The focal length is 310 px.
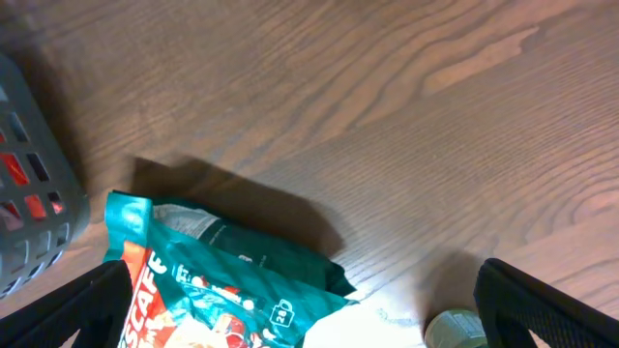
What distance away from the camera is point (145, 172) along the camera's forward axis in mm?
310

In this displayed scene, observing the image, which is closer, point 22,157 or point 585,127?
point 22,157

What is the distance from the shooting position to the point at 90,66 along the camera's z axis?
298 millimetres

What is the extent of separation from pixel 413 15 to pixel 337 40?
0.074 metres

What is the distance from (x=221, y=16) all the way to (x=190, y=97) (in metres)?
0.081

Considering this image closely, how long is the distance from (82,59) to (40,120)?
6.9cm

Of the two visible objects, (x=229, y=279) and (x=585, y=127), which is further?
(x=585, y=127)

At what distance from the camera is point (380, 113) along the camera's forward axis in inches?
11.84

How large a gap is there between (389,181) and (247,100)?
159 millimetres

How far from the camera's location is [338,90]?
298 mm

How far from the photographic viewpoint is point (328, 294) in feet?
0.803

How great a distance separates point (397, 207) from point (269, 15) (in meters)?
0.220

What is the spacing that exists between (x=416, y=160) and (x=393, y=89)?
7.3 cm

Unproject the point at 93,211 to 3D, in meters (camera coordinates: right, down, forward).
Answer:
(-0.216, 0.039, 0.314)

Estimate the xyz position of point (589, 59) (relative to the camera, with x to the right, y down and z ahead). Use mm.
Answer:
(266, -107, 293)

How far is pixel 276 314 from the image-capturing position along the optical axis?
23.5 cm

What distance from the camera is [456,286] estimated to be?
32.1 centimetres

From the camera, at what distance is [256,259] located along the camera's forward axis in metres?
0.251

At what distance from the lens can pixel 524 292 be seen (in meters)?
0.074

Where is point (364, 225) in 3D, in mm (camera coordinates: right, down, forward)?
(57, 53, 314)

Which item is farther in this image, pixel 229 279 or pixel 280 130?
pixel 280 130
